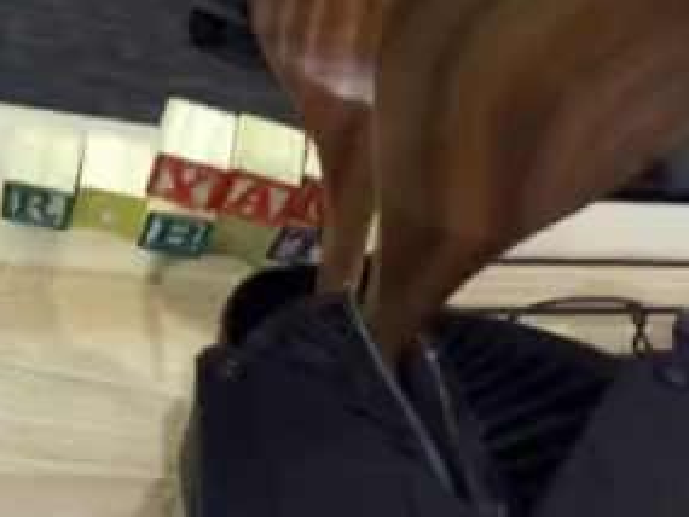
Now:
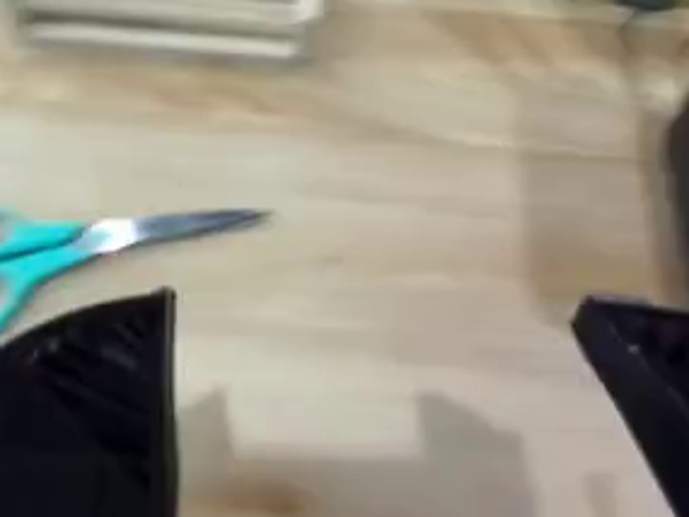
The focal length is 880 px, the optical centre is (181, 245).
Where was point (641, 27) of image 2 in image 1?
[174, 280]
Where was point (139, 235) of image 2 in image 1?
out of view
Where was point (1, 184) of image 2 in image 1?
out of view
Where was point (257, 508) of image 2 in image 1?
out of view
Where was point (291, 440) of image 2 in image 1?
out of view
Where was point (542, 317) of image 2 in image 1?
out of view
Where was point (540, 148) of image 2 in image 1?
[22, 469]
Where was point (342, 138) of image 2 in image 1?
out of view
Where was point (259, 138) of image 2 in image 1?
out of view
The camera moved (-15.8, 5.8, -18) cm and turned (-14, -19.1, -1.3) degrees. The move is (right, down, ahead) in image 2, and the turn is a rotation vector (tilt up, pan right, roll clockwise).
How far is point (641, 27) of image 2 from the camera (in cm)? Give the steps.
Same point in image 1: (174, 280)
Lens distortion: small
Without the rotation = (174, 280) rotated by (14, 19.1, 1.3) degrees = (484, 60)
Parallax in x = 484 - 641 = -157 px
Pixels from centre = 484 - 181 = 303 px
Depth = (focal length · move right - pixels from centre · move ahead) / parallax = (880 · (-15.8) - 303 · (-18)) / (-157) = (-13904 - (-5454)) / (-157) = -8450 / (-157) = 53.8 cm
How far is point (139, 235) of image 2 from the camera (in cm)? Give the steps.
Same point in image 1: out of view, so can't triangulate
Estimated depth ≈ 50.1 cm
